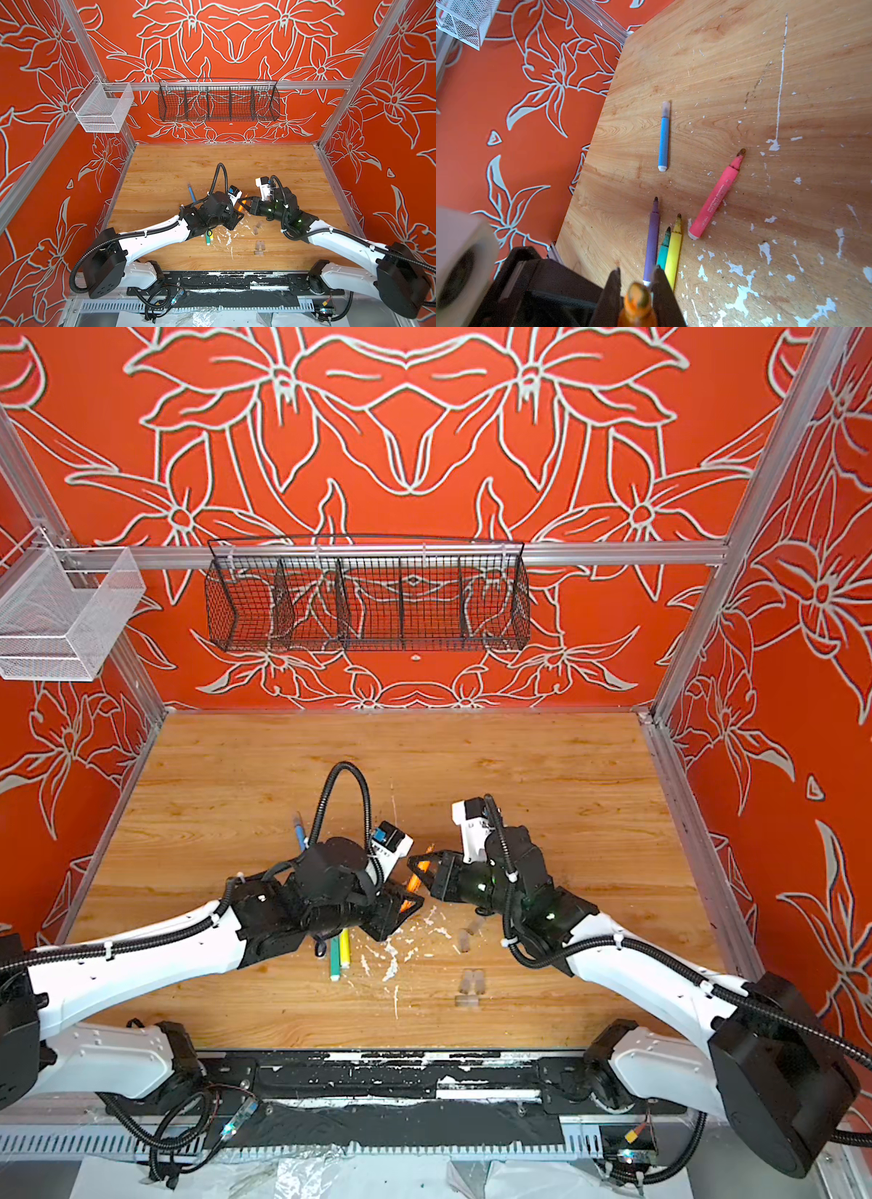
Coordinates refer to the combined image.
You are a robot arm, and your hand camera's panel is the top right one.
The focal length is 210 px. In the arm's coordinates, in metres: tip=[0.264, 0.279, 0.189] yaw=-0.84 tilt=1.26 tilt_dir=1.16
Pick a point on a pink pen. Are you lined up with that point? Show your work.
Pink pen: at (716, 197)
Going straight down, the gripper lands at: (635, 280)
Error right in the image ~ -0.039 m (measured parallel to the ground, though from here the point appears right of the landing spot)
Error up in the image ~ 0.096 m
Image right, in the arm's axes = (cos(yaw), sin(yaw)) = (cos(-0.84), sin(-0.84)) = (0.667, -0.745)
Image up, in the arm's axes = (-sin(yaw), cos(yaw)) = (0.745, 0.667)
Move = error right * image right + error up * image up = -0.039 * (0.667, -0.745) + 0.096 * (0.745, 0.667) = (0.046, 0.093) m
New position = tip + move = (0.264, 0.279) + (0.046, 0.093) = (0.310, 0.372) m
Distance to move = sqrt(0.046**2 + 0.093**2) = 0.104 m
Lined up (within 0.02 m)? 0.104 >= 0.02, so no
